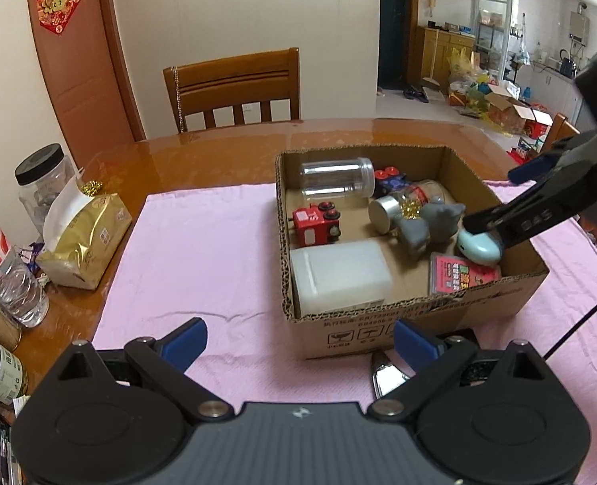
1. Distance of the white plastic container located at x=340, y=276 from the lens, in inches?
9.7 in
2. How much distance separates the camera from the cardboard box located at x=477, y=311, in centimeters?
22.6 cm
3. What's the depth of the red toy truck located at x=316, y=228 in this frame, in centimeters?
30.5 cm
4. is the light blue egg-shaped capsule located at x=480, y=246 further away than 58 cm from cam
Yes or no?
no
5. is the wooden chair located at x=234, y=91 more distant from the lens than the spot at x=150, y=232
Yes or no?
yes
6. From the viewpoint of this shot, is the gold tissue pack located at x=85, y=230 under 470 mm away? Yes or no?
yes
